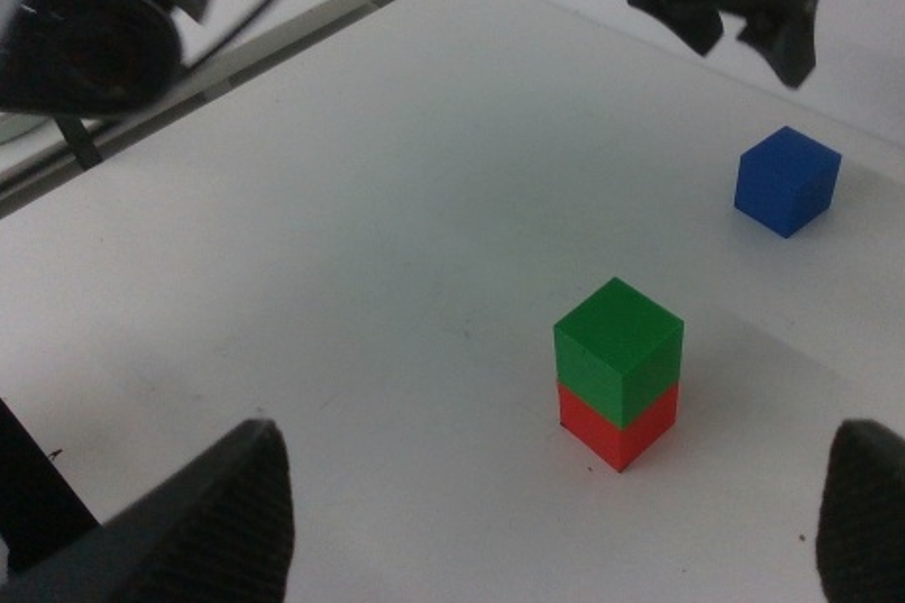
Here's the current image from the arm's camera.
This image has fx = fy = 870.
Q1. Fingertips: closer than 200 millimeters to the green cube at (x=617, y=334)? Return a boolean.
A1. False

